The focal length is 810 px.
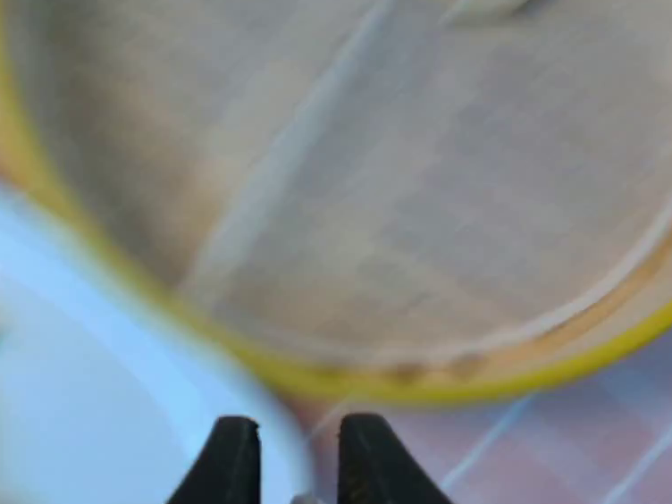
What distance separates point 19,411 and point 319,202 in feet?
0.442

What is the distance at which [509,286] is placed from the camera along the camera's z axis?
0.277 metres

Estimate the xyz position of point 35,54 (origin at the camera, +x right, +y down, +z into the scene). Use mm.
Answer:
(-111, -73, 293)

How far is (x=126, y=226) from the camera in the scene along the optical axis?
28.9cm

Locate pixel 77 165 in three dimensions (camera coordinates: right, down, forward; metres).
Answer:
(-0.094, -0.031, 0.289)

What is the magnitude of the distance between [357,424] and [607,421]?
0.218m

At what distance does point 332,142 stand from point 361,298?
55 mm

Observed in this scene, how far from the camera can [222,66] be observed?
0.283 meters

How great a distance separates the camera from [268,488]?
29.2 centimetres

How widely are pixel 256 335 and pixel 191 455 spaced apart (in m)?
0.052

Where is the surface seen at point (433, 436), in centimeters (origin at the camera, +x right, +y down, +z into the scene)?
(3.6, 6.8, 30.2)

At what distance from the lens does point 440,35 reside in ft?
0.933

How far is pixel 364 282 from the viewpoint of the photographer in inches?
11.02

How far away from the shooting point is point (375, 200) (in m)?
0.279

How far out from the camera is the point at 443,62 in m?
0.284

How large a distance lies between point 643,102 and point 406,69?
0.080 metres

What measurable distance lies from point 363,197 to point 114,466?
0.134m

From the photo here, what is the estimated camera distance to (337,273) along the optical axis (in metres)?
0.280
